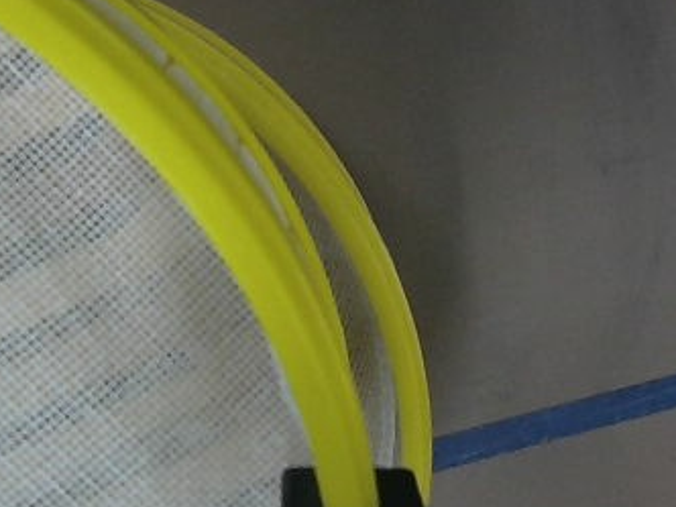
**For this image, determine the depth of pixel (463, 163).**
25.8 cm

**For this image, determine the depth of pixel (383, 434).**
24.1 cm

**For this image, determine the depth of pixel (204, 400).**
16.0 cm

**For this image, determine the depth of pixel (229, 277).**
15.2 cm

